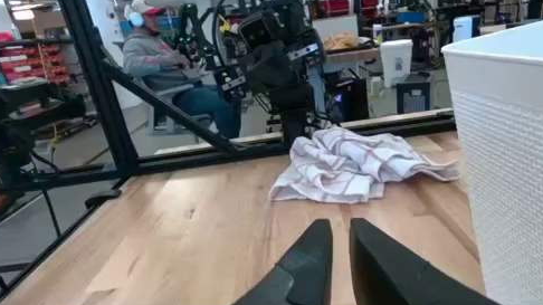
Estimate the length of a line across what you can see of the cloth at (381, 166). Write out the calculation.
Actual span ≈ 28.0 cm
Edges: (292, 163), (457, 169)
Apparent span = √((457 − 292)² + (169 − 163)²) = 165 px
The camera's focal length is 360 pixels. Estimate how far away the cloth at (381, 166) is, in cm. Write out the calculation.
Distance = focal length × actual span ÷ apparent span = 360 × 28.0 ÷ 165 = 61.1 cm
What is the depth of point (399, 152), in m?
0.601
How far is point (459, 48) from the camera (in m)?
0.250
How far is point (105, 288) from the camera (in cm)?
43.3
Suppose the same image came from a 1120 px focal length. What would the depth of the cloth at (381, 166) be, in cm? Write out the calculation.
Distance = focal length × actual span ÷ apparent span = 1120 × 28.0 ÷ 165 = 190.1 cm
